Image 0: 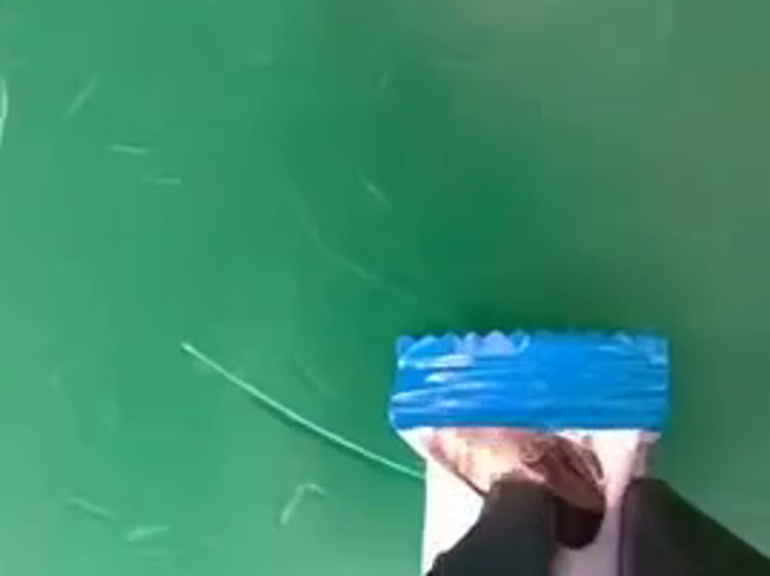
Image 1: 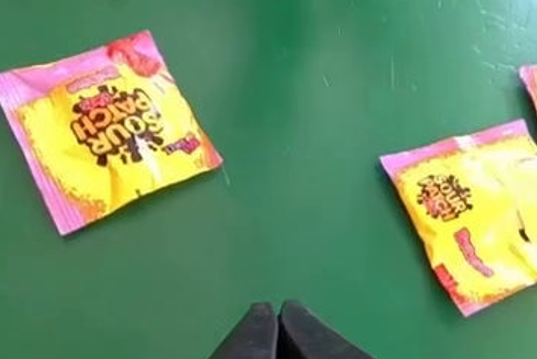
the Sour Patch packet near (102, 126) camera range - 20.8 cm.
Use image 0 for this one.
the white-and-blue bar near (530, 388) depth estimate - 10.7 cm.
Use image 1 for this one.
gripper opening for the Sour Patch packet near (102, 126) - 7.5 cm.
